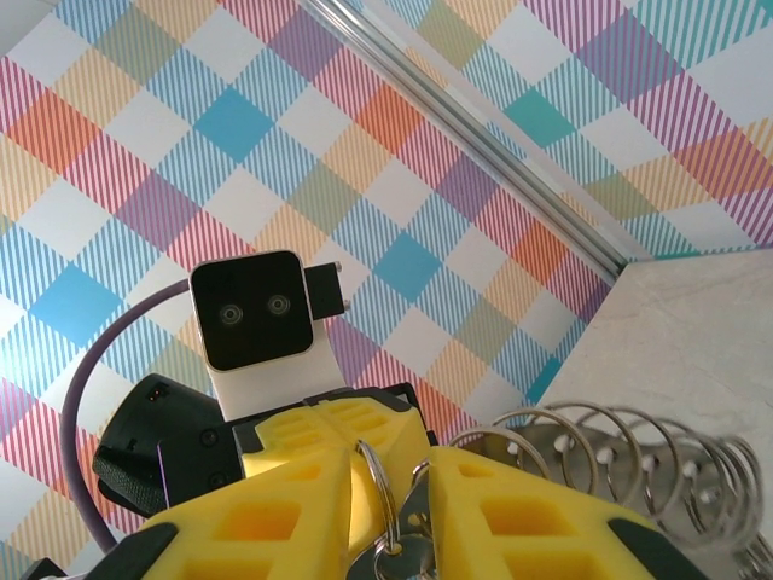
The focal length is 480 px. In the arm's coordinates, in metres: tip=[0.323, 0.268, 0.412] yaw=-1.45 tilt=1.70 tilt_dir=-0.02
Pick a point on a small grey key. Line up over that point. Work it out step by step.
Small grey key: at (393, 558)
Spot straight below the gripper: below the image
Offset right in the image: about -0.019 m
Offset up in the image: about 0.004 m
Image right, in the arm's axes = (cos(yaw), sin(yaw)) = (cos(-1.45), sin(-1.45)) = (0.121, -0.993)
Image up, in the arm's axes = (-sin(yaw), cos(yaw)) = (0.993, 0.121)
Move = offset right * image right + offset up * image up = -0.019 * (0.121, -0.993) + 0.004 * (0.993, 0.121) = (0.002, 0.019) m
Goal = tip + move = (0.323, 0.268) + (0.002, 0.019) = (0.325, 0.287) m
Length of the move = sqrt(0.002^2 + 0.019^2) = 0.019 m
Lined up to begin with (within 0.02 m)? 0.019 < 0.02, so yes
